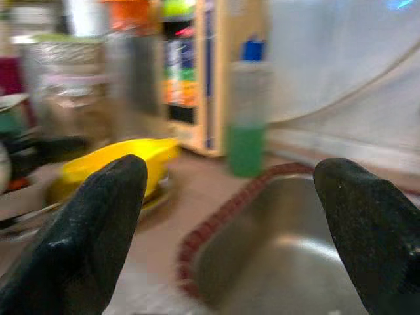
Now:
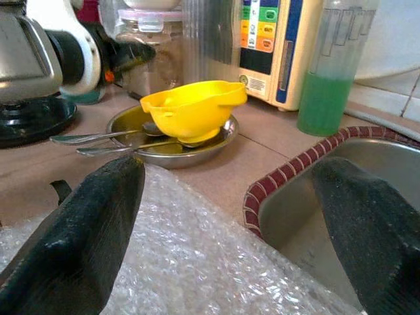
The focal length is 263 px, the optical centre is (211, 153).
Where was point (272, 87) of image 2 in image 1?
[200, 137]
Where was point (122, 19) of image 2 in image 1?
[46, 83]
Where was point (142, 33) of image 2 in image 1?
[69, 97]
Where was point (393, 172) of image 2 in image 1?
[315, 201]
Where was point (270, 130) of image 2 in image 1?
[203, 177]
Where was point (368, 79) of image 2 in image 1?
[283, 120]
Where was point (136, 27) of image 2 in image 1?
[62, 91]
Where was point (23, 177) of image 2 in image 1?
out of view
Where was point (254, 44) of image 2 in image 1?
[178, 100]
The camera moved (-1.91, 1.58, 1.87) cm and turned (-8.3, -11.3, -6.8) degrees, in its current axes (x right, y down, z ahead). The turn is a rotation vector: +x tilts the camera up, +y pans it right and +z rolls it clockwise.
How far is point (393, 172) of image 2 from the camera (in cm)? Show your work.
Same point in image 1: (315, 201)
Lens distortion: small
With the camera's turn undone = (315, 201) rotated by (8.3, 11.3, 6.8) degrees = (373, 181)
Shift in x = 373 − 393 = -20 px
Pixels from centre = 373 − 211 = 162 px
Depth = (focal length × move right − pixels from centre × move ahead) ÷ shift = (263 × (-1.91) − 162 × 1.87) ÷ (-20) = (-502.33 − 302.94) ÷ (-20) = -805.27 ÷ (-20) = 40.3 cm
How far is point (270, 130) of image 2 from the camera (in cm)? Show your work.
Same point in image 1: (203, 177)
Lens distortion: small
With the camera's turn undone = (203, 177) rotated by (8.3, 11.3, 6.8) degrees = (255, 141)
Shift in x = 255 − 270 = -15 px
Pixels from centre = 255 − 211 = 44 px
Depth = (focal length × move right − pixels from centre × move ahead) ÷ shift = (263 × (-1.91) − 44 × 1.87) ÷ (-15) = (-502.33 − 82.28) ÷ (-15) = -584.61 ÷ (-15) = 39.0 cm
